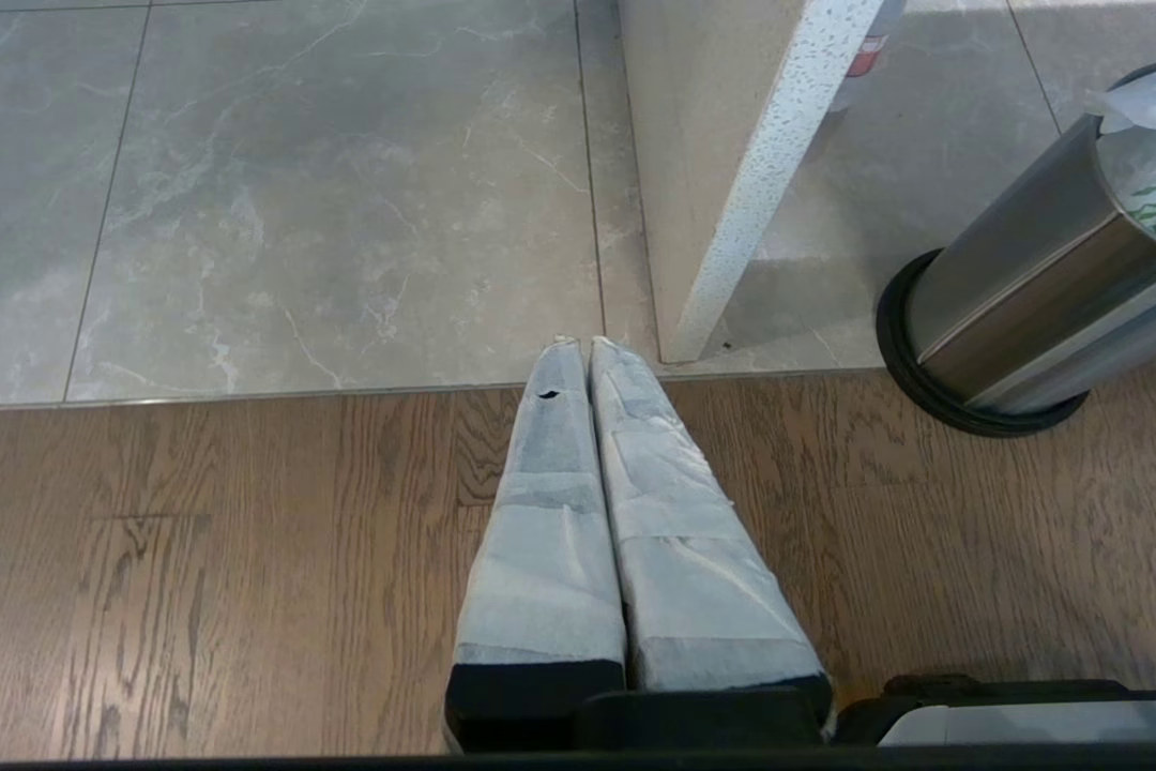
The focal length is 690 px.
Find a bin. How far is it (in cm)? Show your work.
Location: (1024, 301)
Edges: (996, 199), (1136, 364)
Apparent span = √((1136 − 996)² + (364 − 199)²) = 216 px
True span ≈ 18.9 cm
Distance = focal length × true span ÷ apparent span = 690 × 18.9 ÷ 216 = 60.4 cm
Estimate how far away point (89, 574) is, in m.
0.736
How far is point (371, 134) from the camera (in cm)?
95.1
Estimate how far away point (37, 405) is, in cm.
80.3
